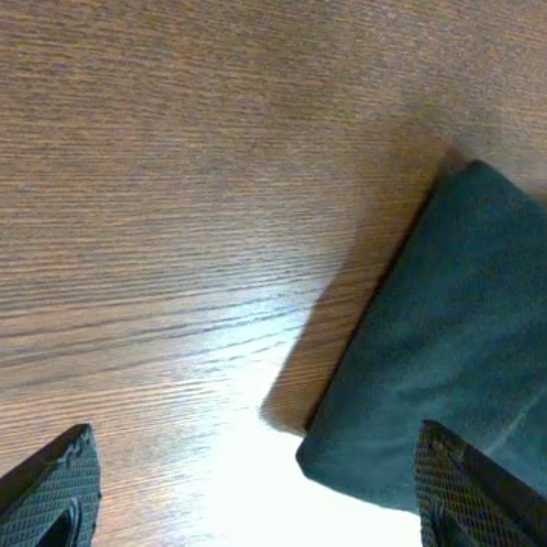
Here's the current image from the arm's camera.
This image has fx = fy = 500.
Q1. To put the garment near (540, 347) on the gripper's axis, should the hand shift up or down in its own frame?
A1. Shift down.

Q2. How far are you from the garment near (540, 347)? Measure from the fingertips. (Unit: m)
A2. Close to 0.190 m.

